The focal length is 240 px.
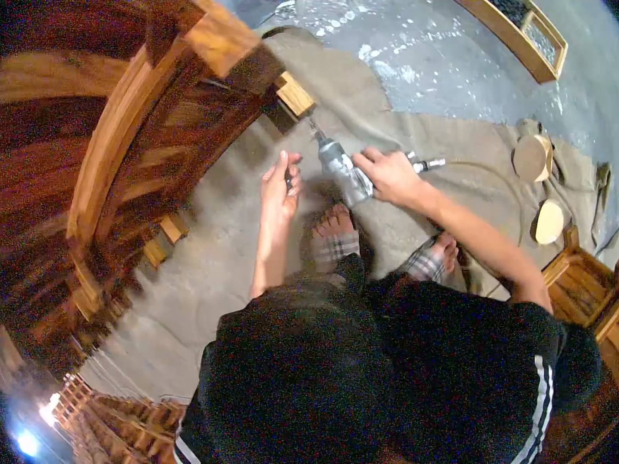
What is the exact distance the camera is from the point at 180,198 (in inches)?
21.80

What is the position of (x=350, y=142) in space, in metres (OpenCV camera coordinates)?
(0.084, -0.181, 0.455)

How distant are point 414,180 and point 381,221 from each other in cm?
15.8

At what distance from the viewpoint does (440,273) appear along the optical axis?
0.471m

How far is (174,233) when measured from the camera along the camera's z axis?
587mm

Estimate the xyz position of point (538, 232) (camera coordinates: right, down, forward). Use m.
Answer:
(0.612, 0.008, 0.413)

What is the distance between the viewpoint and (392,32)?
14.32 inches

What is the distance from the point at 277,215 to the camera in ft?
1.315

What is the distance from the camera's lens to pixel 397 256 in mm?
533

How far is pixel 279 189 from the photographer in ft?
1.342

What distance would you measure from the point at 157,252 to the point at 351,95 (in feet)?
2.219

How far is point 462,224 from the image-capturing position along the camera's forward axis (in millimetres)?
314

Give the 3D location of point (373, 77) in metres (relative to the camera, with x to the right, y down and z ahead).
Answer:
(0.133, -0.326, 0.412)

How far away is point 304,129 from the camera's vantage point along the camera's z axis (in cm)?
47.0
